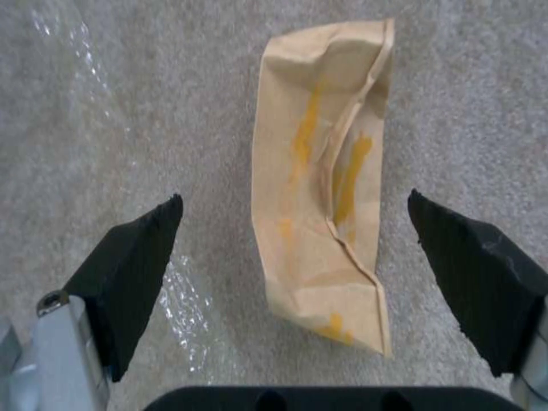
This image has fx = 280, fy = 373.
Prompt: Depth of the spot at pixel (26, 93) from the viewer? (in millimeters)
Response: 254 mm

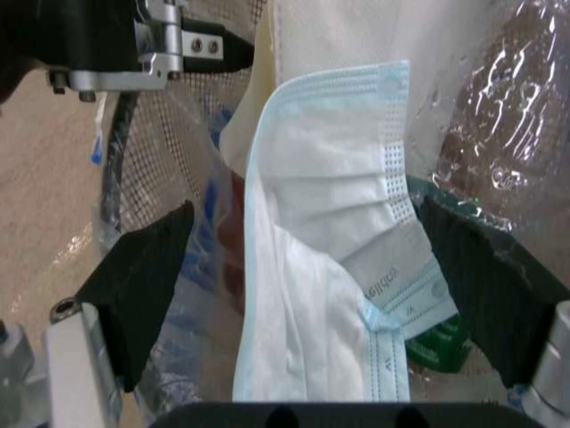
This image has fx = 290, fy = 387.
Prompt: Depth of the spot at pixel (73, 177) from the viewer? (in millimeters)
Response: 741 mm

